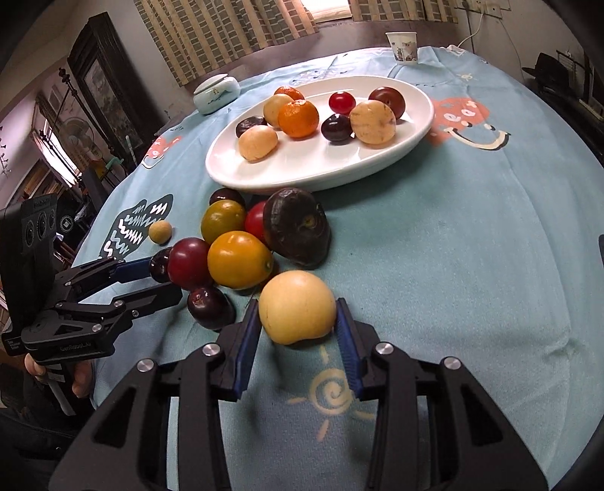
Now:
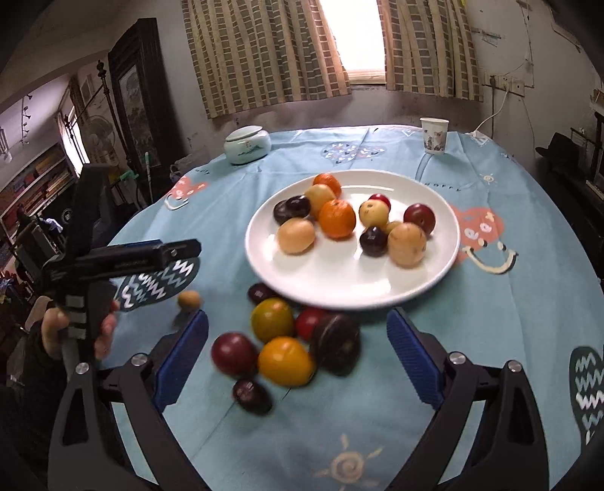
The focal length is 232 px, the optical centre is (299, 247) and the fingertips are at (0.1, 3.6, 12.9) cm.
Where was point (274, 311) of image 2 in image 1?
[224, 211]
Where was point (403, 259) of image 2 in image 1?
[371, 136]
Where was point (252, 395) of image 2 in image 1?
[206, 303]
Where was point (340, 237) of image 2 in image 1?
[305, 135]
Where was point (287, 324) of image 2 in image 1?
[239, 221]
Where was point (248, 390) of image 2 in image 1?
[200, 299]
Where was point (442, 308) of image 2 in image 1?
[428, 182]
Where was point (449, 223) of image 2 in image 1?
[420, 101]
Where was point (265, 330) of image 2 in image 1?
[215, 233]
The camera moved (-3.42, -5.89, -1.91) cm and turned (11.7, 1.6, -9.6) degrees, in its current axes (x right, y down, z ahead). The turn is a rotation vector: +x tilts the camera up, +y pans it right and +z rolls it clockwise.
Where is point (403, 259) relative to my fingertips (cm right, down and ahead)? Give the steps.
Match in image 1: (371, 136)
Lens distortion: too large to triangulate
Depth ≈ 21.3 cm
Right of the camera ≈ 10.3 cm
Down from the camera ≈ 1.2 cm
Offset = (right, down, depth) - fingertips = (10.3, 1.2, 21.3) - (0.1, 3.6, 12.9) = (10.2, -2.4, 8.4) cm
Between the fingers? no
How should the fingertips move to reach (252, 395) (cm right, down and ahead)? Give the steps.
Match in image 1: (206, 303)
Lens distortion: large, but it has little effect on this depth
Corrected for the turn = (206, 303) rotated by (-11.7, -1.6, 9.6) degrees = (179, 339)
Shift in x = 179 - 252 = -73 px
Pixels from centre = 179 - 299 = -120 px
Depth = (focal length × move right - pixels from centre × move ahead) / shift = (232 × (-3.42) - (-120) × (-1.91)) / (-73) = (-793.44 - 229.2) / (-73) = -1022.64 / (-73) = 14.0 cm
Right of the camera ≈ -3.4 cm
Down from the camera ≈ 10.7 cm
Offset = (right, down, depth) - fingertips = (-3.4, 10.7, 14.0) - (0.1, 3.6, 12.9) = (-3.5, 7.1, 1.1) cm
Between the fingers? no
